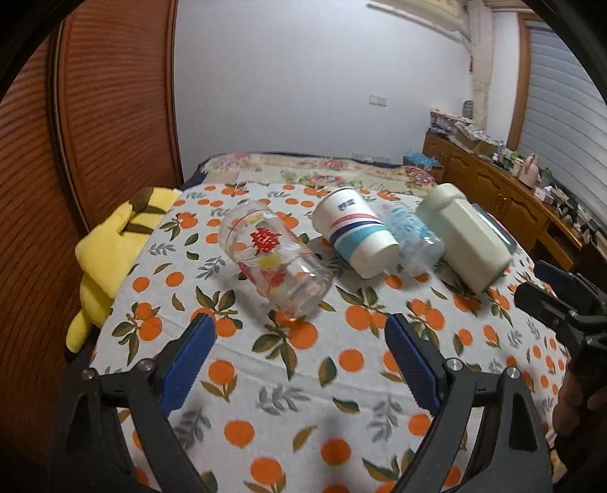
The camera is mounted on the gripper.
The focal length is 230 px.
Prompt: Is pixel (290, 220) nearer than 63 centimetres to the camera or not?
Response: Yep.

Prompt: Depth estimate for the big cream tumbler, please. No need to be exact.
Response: Approx. 22 centimetres.

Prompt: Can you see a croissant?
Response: Nope.

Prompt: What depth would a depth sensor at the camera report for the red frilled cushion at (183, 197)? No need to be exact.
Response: Can't see any red frilled cushion.

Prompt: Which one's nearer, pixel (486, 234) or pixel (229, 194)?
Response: Pixel (486, 234).

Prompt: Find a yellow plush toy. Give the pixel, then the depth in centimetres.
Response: (110, 258), 32 centimetres

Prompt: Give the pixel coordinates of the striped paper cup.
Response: (353, 235)

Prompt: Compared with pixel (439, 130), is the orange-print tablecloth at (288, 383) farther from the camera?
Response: Nope.

